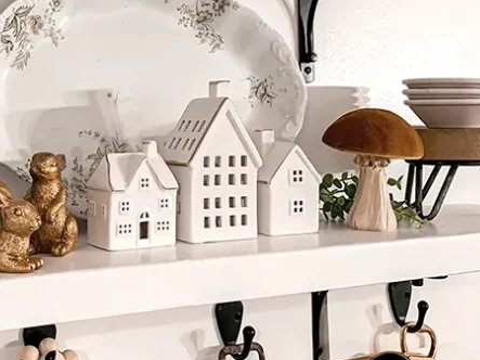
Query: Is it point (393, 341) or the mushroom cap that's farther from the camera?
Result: Point (393, 341)
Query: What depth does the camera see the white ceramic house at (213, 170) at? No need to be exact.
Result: 123 cm
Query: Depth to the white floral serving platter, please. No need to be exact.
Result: 134 cm
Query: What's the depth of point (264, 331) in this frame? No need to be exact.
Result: 141 cm
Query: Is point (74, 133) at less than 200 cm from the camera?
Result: Yep
